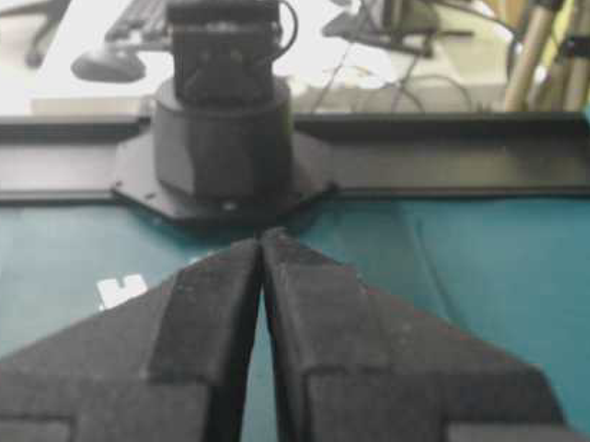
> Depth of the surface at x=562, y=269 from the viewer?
About 705 mm
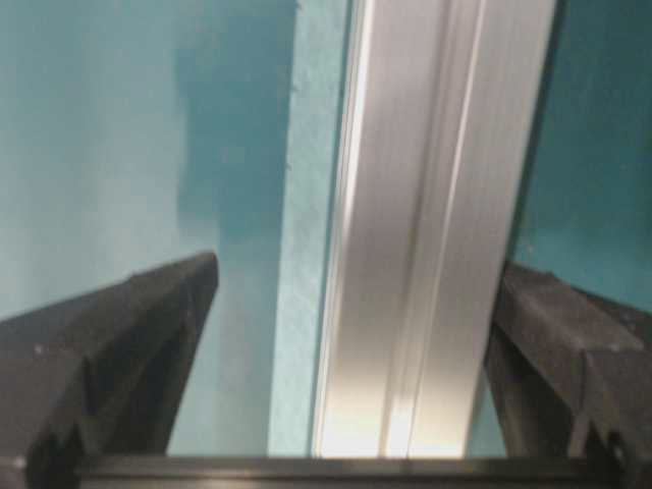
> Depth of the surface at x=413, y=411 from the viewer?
About 120 mm
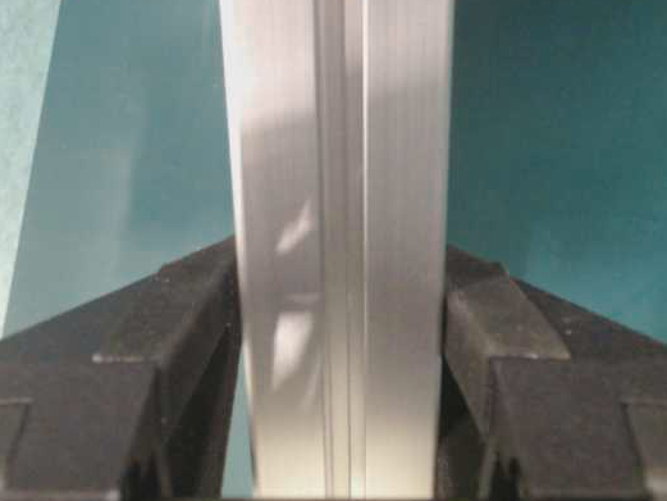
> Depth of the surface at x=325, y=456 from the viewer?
About 134 mm
